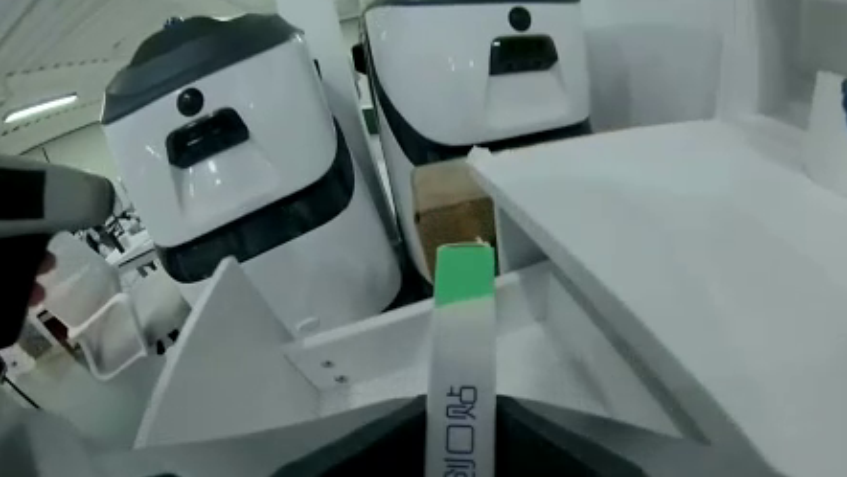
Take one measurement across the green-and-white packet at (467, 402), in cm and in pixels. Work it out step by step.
Real size ≈ 2.3 cm
Endpoints: (428, 401), (496, 403)
Apparent size = √((496 − 428)² + (403 − 401)²) = 68 px
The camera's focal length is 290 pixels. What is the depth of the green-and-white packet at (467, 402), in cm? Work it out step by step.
Depth = focal length × real size ÷ apparent size = 290 × 2.3 ÷ 68 = 9.8 cm
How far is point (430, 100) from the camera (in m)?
0.57
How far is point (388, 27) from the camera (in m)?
0.53
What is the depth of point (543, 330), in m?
0.34
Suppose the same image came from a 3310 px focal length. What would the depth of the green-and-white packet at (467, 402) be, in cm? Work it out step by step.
Depth = focal length × real size ÷ apparent size = 3310 × 2.3 ÷ 68 = 112.0 cm
